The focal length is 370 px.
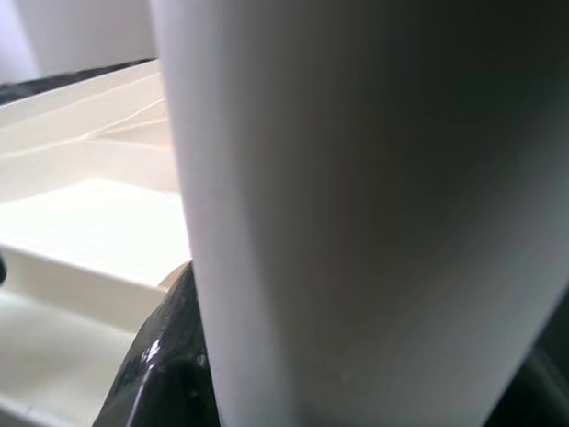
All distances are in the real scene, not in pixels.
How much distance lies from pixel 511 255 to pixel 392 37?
34 millimetres

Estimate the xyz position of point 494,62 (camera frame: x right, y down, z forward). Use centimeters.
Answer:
(2.3, -1.7, 4.1)

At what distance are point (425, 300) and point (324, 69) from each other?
35 mm

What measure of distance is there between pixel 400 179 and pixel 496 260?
0.063 ft

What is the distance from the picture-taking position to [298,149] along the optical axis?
49 millimetres

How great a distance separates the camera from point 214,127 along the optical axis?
2.17 inches

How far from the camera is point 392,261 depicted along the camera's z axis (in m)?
0.051

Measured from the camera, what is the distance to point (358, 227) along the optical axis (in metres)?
0.050

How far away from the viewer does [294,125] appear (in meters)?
0.048

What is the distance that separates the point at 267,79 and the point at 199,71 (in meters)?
0.013

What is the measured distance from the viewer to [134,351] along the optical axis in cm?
6.1

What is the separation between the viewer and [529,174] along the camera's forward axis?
1.81 inches

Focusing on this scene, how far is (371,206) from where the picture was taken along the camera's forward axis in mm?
49

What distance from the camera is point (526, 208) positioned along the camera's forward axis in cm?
4.8

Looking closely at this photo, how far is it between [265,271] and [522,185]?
0.037 metres

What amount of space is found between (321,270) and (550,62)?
0.037 meters

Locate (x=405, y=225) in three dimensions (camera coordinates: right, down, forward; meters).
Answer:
(0.016, 0.002, 0.049)

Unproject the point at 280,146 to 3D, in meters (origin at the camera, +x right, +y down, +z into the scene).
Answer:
(-0.001, -0.009, 0.050)
